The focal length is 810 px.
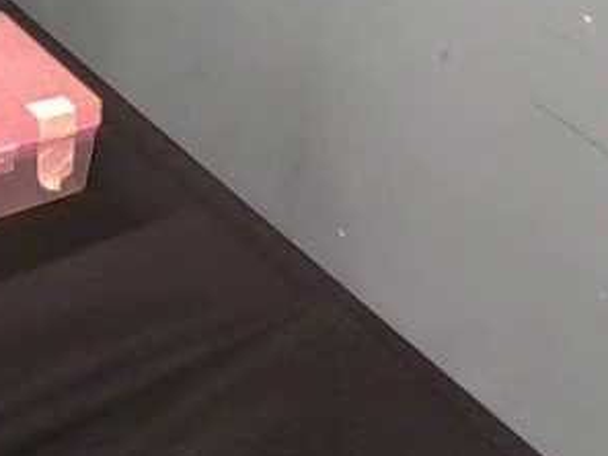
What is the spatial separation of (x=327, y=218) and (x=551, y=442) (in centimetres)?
35.1

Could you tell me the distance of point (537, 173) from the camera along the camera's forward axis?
0.729 meters

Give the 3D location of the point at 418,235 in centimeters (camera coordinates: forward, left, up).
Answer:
(85.2, -12.2, -0.8)

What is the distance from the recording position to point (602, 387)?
762 millimetres

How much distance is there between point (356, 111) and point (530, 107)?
199 mm

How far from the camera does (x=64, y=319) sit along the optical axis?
1.195 ft

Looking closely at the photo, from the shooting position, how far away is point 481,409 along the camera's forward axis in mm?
412

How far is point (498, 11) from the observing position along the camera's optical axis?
69.9cm

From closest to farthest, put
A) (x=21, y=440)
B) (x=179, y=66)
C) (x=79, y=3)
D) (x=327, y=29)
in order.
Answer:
(x=21, y=440) → (x=327, y=29) → (x=179, y=66) → (x=79, y=3)

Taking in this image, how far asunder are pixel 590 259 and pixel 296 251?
15.12 inches

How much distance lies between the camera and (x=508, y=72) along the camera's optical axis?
2.338 feet

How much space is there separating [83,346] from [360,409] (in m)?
0.128

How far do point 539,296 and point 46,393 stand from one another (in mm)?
552

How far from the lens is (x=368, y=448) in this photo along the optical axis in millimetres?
365

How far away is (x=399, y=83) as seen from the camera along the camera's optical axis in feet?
2.606

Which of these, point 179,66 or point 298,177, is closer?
point 298,177

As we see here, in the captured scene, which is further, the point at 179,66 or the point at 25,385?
the point at 179,66

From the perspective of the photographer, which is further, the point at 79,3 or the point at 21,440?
the point at 79,3

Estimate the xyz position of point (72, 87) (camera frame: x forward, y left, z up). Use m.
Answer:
(0.393, 0.106, 0.065)

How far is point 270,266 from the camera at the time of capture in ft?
1.406

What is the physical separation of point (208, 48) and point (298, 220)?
223 millimetres

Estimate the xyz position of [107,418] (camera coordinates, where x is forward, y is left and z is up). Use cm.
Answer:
(33.7, 7.9, -7.8)

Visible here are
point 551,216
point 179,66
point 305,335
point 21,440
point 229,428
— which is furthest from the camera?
point 179,66
